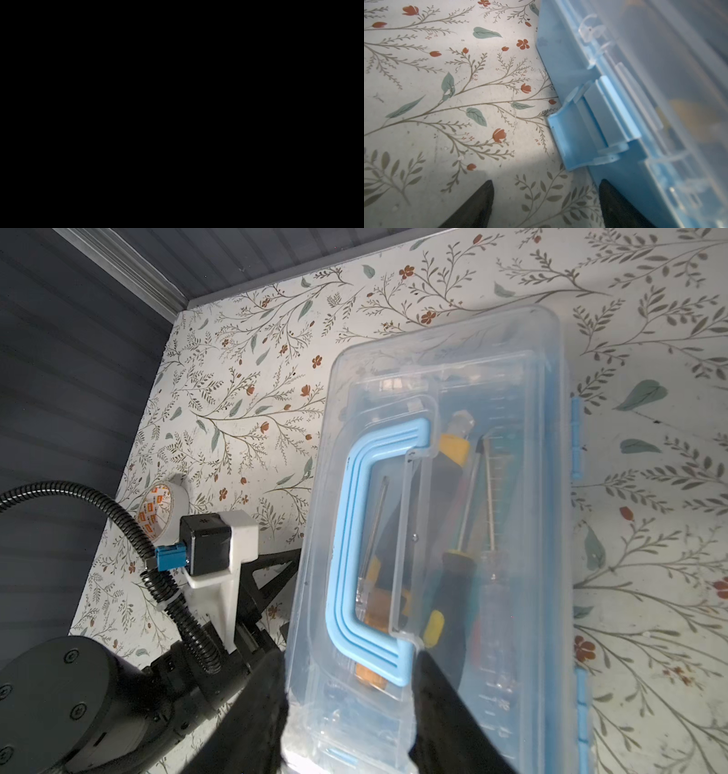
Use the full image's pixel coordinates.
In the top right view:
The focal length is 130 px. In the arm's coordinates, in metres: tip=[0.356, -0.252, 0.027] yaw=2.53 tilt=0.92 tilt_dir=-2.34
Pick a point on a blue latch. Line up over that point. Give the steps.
Blue latch: at (576, 137)
Going straight down, the gripper lands at: (541, 187)
Error right in the picture ≈ 0.023 m
Error up in the picture ≈ 0.032 m
Picture right, in the arm's axes = (cos(yaw), sin(yaw)) = (cos(2.53), sin(2.53)) = (-0.819, 0.574)
Picture up, in the arm's axes = (-sin(yaw), cos(yaw)) = (-0.574, -0.819)
Move = error right × picture right + error up × picture up = 0.023 × (-0.819, 0.574) + 0.032 × (-0.574, -0.819) = (-0.037, -0.013) m
Target = tip + move = (0.356, -0.252) + (-0.037, -0.013) = (0.319, -0.265) m
Length of the move = √((-0.037)² + (-0.013)²) = 0.039 m
Lined up before the move (within 0.02 m)? 0.039 ≥ 0.02, so no
